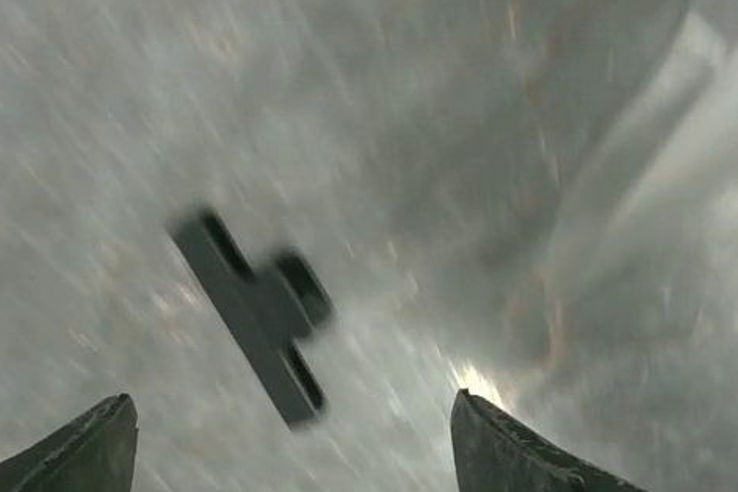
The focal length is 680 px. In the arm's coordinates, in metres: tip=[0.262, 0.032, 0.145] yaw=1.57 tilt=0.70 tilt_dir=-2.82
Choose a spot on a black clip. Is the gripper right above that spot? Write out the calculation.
Black clip: pixel (270, 300)
Where the gripper would land: (382, 296)
Gap right in the picture: about -0.047 m
Gap up in the picture: about -0.003 m
Picture right, in the arm's axes = (cos(yaw), sin(yaw)) = (cos(1.57), sin(1.57)) = (0.001, 1.000)
Picture up, in the arm's axes = (-sin(yaw), cos(yaw)) = (-1.000, 0.001)
Move = gap right * picture right + gap up * picture up = -0.047 * (0.001, 1.000) + (-0.003) * (-1.000, 0.001) = (0.003, -0.047) m
New position = tip + move = (0.262, 0.032) + (0.003, -0.047) = (0.265, -0.015) m
Length of the move = sqrt(0.003^2 + (-0.047)^2) = 0.047 m
Lined up (within 0.02 m)? 0.047 >= 0.02, so no
